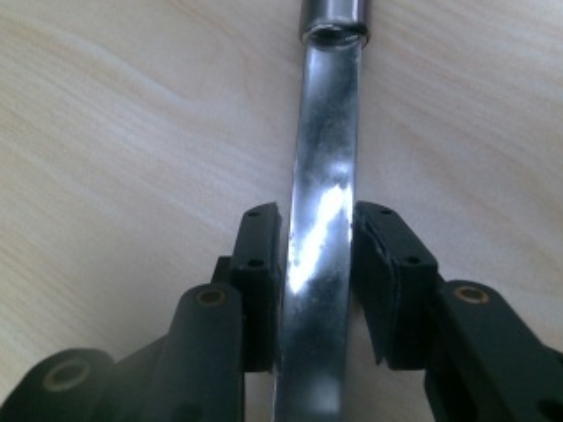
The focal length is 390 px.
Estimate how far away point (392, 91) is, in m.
0.125
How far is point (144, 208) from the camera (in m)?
0.118
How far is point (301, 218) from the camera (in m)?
0.085
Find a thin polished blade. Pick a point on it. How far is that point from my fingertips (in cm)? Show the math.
Where the fingertips would meet: pixel (313, 234), depth ≈ 11.2 cm
Thin polished blade: pixel (310, 364), depth ≈ 7.8 cm
Forward = object depth - fingertip depth = 7.8 - 11.2 = -3.4 cm
Right of the fingertips ≈ -0.3 cm
Down from the fingertips ≈ 2.4 cm
Straight-line distance = √(forward² + right² + down²) = √((-3.4)² + (-0.3)² + 2.4²) = 4.2 cm
